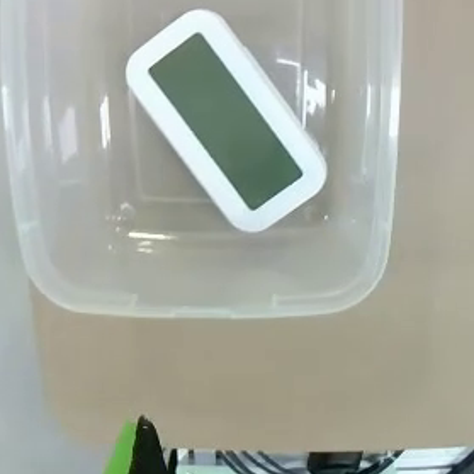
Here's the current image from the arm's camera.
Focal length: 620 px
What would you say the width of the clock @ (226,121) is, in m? About 0.072 meters, judging by the image.
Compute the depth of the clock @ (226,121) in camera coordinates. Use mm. I'd estimate 364 millimeters.
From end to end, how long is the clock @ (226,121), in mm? I'd say 137 millimeters.
